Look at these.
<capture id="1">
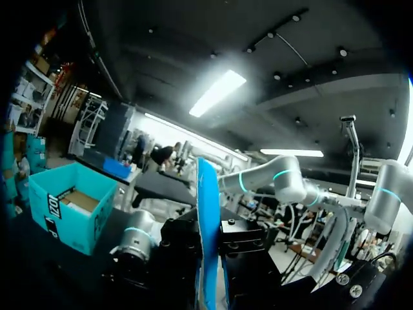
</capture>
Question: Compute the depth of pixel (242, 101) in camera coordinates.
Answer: roughly 288.3 centimetres

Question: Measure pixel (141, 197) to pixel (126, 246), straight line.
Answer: roughly 99.7 centimetres

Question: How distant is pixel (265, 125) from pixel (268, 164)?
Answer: roughly 334.6 centimetres

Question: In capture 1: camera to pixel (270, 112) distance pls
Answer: roughly 284.9 centimetres

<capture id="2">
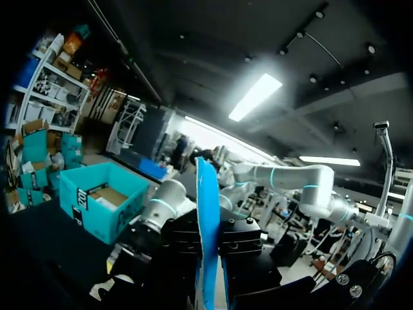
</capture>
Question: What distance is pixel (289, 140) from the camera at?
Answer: roughly 380.9 centimetres

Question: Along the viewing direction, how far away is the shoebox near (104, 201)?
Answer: roughly 51.8 centimetres

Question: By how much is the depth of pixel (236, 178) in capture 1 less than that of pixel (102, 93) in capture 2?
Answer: 207.2 centimetres

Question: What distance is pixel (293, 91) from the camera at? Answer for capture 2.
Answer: roughly 196.9 centimetres

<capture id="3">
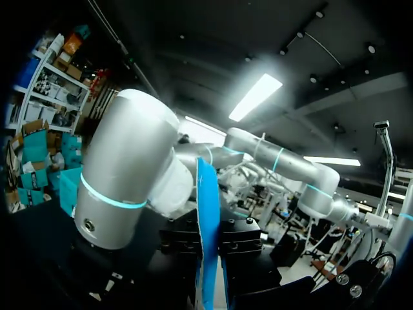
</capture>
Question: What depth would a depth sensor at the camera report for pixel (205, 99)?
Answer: roughly 378.4 centimetres

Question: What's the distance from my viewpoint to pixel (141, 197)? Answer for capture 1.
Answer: roughly 115.2 centimetres

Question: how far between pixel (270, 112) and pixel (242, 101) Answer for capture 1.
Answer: roughly 71.5 centimetres

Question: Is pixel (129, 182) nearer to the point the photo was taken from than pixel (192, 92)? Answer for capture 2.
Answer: yes

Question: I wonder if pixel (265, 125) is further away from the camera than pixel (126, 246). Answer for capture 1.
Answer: yes

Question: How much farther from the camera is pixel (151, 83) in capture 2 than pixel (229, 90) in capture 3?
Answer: 45.5 centimetres

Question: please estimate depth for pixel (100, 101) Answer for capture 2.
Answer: roughly 274.5 centimetres

